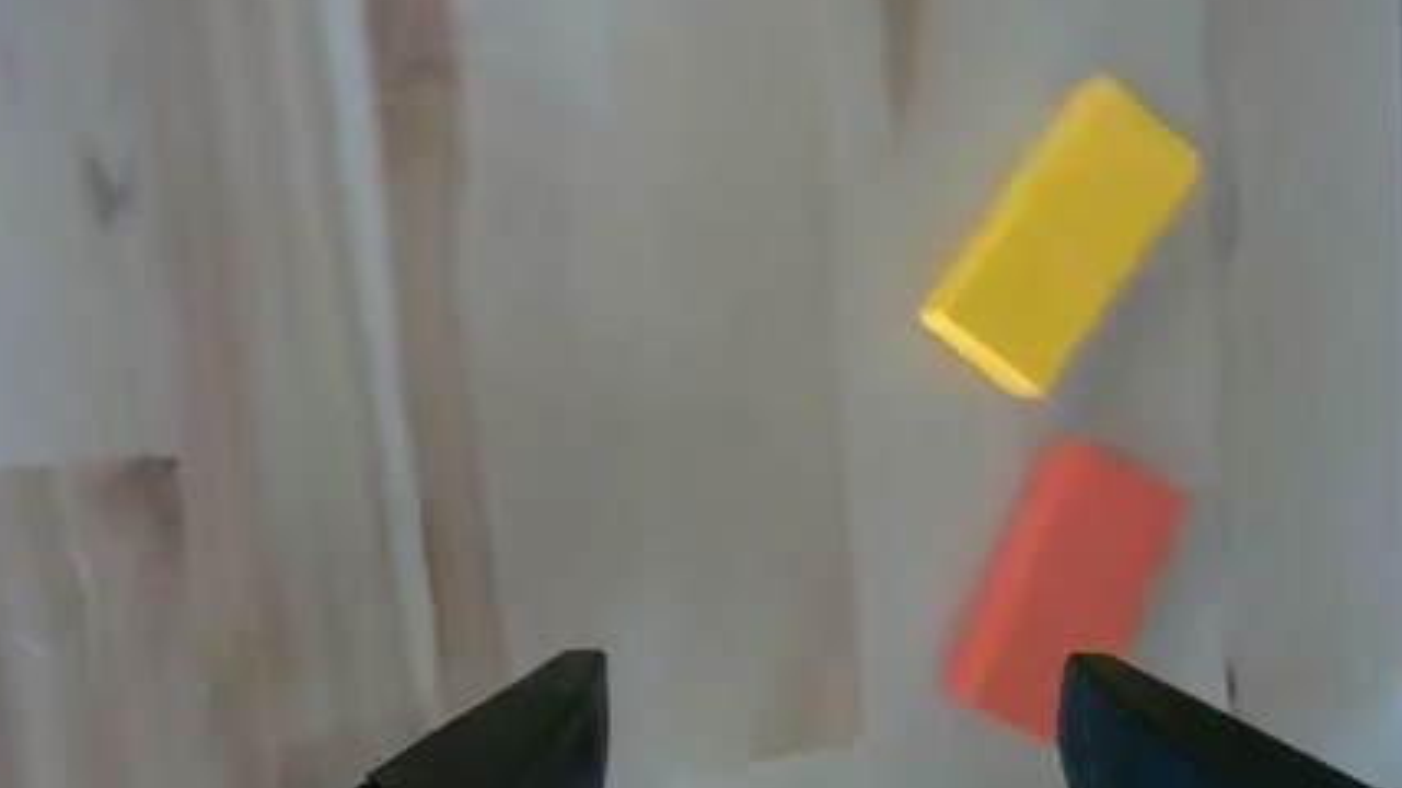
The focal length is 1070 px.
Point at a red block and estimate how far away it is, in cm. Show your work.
Location: (1065, 595)
Opposite edges: (1007, 721), (1127, 461)
Apparent size = sqrt((1127 - 1007)^2 + (721 - 461)^2) = 286 px
Real size ≈ 6.2 cm
Distance = focal length * real size / apparent size = 1070 * 6.2 / 286 = 23.2 cm
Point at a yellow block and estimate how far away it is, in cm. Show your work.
Location: (1088, 201)
Opposite edges: (974, 362), (1152, 114)
Apparent size = sqrt((1152 - 974)^2 + (362 - 114)^2) = 305 px
Real size ≈ 6.2 cm
Distance = focal length * real size / apparent size = 1070 * 6.2 / 305 = 21.8 cm
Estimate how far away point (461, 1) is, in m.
0.202
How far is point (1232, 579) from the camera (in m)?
0.245
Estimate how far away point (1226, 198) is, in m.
0.235
